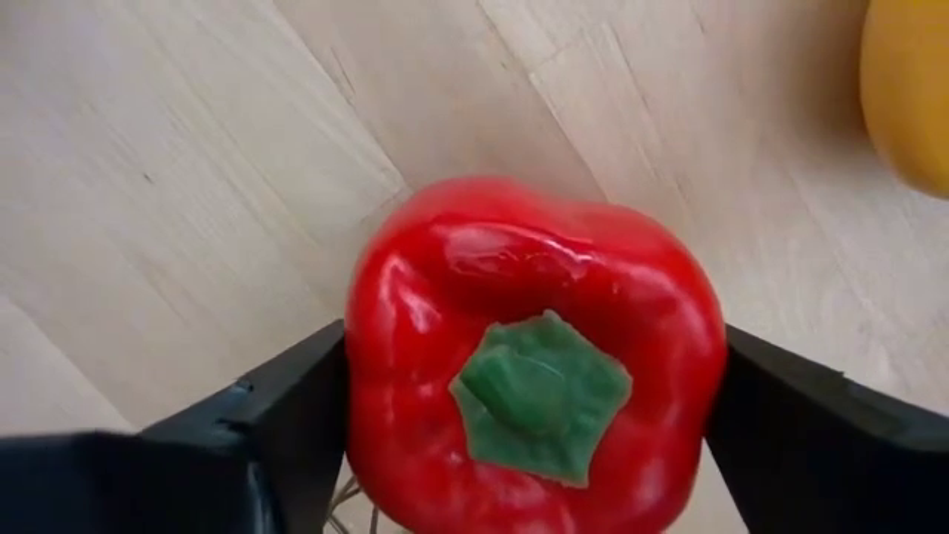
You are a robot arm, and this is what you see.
Is the red bell pepper at (x=534, y=356) less than 15 mm away from the gripper tips or not? (yes/no)
Answer: No.
